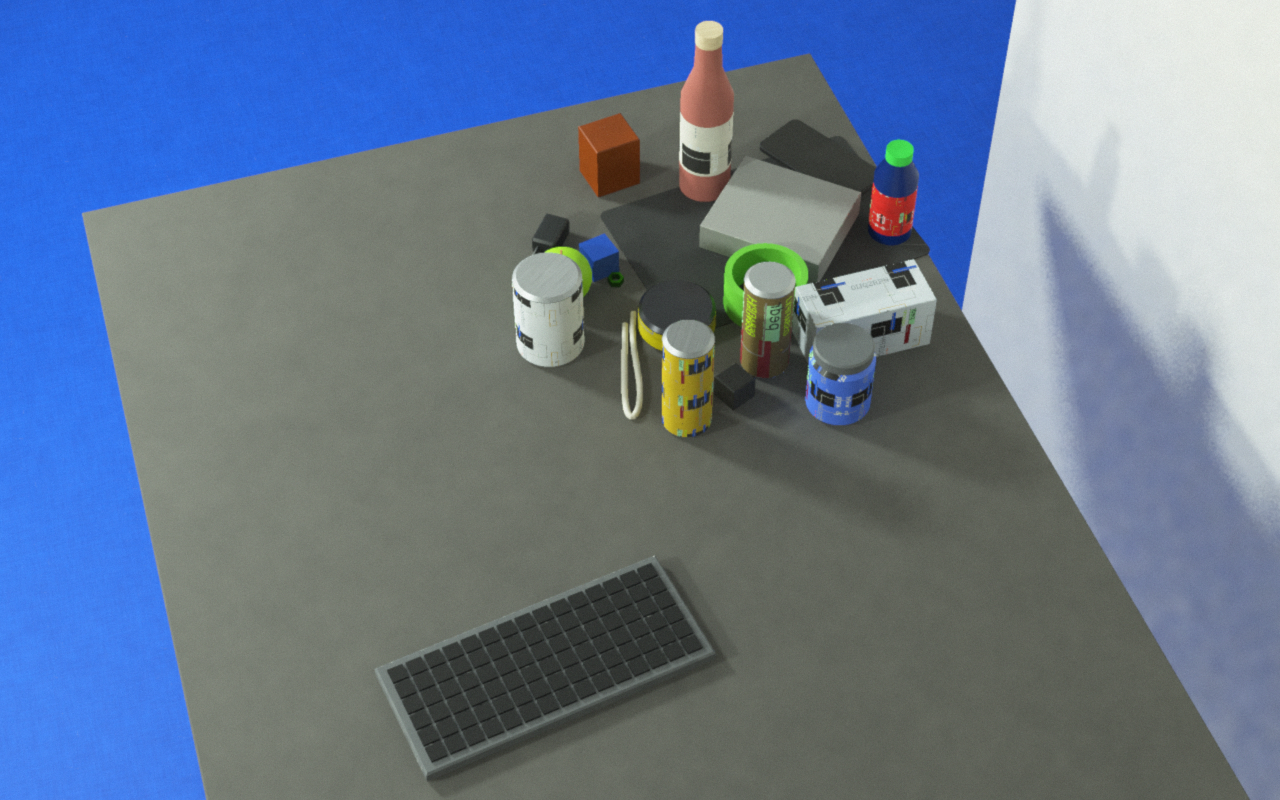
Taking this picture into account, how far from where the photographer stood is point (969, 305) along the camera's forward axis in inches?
118.34

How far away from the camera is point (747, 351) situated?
2.154m

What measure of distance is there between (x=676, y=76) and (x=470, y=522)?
1.935m

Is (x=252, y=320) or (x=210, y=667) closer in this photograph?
(x=210, y=667)

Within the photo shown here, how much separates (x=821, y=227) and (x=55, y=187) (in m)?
1.861

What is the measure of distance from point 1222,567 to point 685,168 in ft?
2.647

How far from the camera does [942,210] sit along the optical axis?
358.8 centimetres

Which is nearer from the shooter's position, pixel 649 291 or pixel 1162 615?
pixel 649 291

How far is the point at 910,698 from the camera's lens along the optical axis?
191.7 cm

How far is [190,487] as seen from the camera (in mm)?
2084

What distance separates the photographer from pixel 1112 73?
7.833ft

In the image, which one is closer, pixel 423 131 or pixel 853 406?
pixel 853 406

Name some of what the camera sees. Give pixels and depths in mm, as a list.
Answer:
- keyboard (542, 666): 1921 mm

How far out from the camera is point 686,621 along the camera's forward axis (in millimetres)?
1954

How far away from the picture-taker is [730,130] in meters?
2.291

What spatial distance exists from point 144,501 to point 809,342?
28.30 inches

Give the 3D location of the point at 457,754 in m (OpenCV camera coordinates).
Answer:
(-0.169, 0.328, 1.863)

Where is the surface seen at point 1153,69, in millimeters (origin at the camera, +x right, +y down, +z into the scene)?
(584, -376, 2289)
